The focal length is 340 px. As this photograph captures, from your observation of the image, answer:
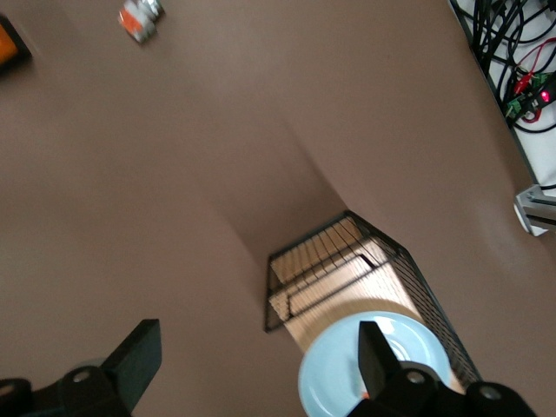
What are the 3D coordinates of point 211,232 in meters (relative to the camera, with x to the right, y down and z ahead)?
(-0.115, 0.034, 0.562)

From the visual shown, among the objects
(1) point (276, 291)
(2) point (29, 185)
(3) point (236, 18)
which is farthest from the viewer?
(2) point (29, 185)

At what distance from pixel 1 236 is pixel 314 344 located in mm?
547

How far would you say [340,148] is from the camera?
54.3cm

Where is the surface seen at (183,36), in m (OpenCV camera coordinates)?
(-0.150, -0.271, 0.517)

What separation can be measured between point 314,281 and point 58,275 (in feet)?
1.532

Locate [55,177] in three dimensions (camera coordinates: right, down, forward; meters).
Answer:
(-0.371, -0.057, 0.549)

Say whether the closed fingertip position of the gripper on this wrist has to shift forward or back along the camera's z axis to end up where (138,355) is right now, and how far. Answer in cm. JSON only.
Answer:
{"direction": "back", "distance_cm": 3.6}

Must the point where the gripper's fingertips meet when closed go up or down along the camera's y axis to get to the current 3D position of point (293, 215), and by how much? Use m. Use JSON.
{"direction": "up", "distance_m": 0.058}

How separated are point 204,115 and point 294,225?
0.750 feet

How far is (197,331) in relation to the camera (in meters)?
0.588

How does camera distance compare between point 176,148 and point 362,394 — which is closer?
point 362,394

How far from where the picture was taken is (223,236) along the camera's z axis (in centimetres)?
56.4

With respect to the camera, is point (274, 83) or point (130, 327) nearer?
point (274, 83)

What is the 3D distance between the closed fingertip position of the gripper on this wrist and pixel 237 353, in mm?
474

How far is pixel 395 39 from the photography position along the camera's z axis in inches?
20.42

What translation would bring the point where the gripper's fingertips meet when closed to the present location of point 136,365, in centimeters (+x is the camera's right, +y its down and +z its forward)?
(-4.4, -0.4, -3.8)

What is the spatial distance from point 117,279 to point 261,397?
1.085ft

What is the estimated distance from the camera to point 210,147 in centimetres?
54.2

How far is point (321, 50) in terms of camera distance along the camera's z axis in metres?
0.521

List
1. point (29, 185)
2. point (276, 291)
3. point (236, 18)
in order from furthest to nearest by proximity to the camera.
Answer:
point (29, 185)
point (236, 18)
point (276, 291)

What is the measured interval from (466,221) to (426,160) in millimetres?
126

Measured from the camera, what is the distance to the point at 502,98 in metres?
0.538

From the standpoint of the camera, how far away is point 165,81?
0.527 meters

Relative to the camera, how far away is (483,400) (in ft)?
0.304

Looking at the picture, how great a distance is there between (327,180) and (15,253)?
21.35 inches

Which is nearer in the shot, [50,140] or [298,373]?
[50,140]
